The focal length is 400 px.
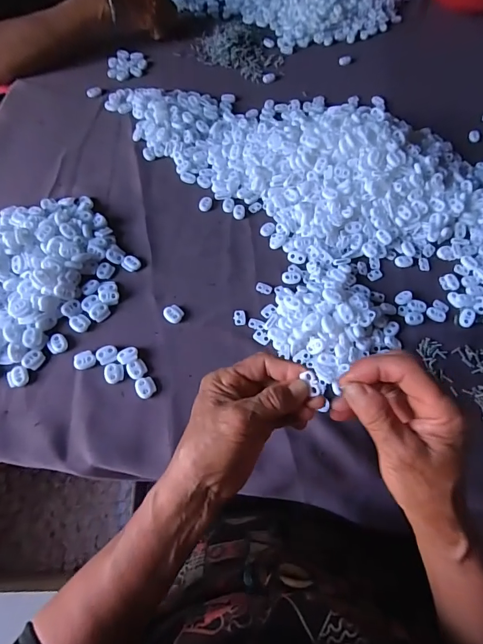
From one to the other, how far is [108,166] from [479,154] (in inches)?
22.10

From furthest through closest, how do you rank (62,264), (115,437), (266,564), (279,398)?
(62,264), (115,437), (266,564), (279,398)

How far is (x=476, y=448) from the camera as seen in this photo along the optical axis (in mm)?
429

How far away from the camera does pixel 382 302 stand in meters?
0.472

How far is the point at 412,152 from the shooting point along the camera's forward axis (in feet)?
1.774

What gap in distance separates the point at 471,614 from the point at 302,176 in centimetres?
48.0

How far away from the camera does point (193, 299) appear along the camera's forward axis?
18.70 inches

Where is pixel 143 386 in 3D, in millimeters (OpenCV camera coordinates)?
(-102, 67, 416)

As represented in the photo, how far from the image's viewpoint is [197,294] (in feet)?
1.572

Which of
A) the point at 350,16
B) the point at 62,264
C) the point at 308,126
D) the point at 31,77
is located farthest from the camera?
the point at 350,16

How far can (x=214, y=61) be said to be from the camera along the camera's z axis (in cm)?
69.3

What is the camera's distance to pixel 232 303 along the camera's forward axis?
18.64 inches

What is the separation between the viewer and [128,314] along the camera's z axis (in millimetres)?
460

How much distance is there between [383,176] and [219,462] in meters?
0.437

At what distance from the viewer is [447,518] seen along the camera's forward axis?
0.254 metres

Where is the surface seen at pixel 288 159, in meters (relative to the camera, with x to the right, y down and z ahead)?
(0.063, -0.219, 0.540)

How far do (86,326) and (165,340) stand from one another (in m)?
0.090

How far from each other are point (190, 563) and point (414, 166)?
53.6 cm

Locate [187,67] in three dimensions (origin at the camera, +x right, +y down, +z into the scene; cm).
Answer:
(-9.2, -43.7, 68.7)

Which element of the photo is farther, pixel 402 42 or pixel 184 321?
pixel 402 42

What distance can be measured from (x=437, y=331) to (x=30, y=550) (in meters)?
0.861

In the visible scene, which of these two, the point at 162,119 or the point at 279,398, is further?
the point at 162,119

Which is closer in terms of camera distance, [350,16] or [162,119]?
[162,119]
